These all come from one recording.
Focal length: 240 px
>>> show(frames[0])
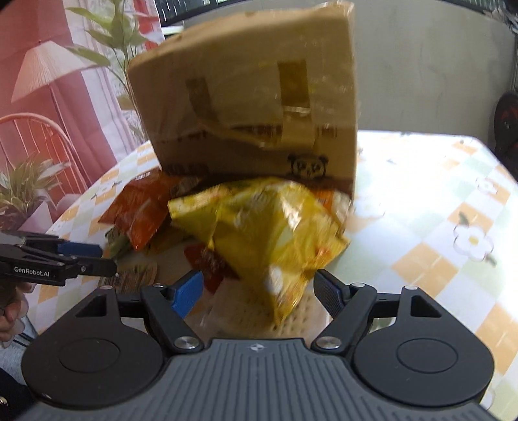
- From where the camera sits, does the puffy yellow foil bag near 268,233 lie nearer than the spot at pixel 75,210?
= Yes.
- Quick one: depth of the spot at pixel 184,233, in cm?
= 29
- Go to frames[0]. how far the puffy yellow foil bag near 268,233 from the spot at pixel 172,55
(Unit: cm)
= 23
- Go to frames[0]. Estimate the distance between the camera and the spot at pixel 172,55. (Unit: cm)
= 22
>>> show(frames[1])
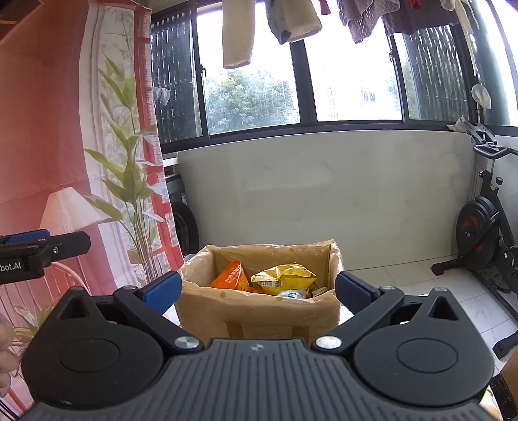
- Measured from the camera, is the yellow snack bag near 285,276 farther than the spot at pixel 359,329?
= Yes.
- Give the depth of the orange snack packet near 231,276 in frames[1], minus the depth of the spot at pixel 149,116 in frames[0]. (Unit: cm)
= 19
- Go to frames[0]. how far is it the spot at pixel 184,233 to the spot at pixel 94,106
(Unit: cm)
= 54
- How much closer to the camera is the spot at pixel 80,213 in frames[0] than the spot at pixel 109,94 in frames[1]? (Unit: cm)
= 20
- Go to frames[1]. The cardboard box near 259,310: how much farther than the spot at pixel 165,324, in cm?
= 28
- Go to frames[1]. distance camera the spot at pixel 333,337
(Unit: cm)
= 6
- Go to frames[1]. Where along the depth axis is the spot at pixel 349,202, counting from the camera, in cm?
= 151
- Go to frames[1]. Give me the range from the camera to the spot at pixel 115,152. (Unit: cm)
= 67
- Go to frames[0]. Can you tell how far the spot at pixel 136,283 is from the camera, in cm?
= 24
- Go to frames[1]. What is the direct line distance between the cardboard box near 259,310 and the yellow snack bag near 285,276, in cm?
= 12
